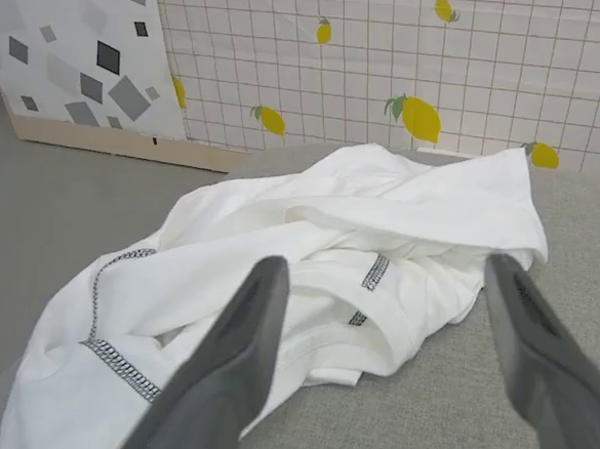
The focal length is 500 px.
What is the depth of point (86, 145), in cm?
131.5
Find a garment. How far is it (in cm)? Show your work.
Position in the image: (385, 225)
Opposite edges: (6, 406), (528, 180)
Apparent size = sqrt((528 - 6)^2 + (406 - 180)^2) = 569 px
Actual size: about 34.0 cm
Distance from the camera = focal length * actual size / apparent size = 500 * 34.0 / 569 = 29.9 cm
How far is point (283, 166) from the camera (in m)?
0.508
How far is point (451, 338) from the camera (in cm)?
29.3
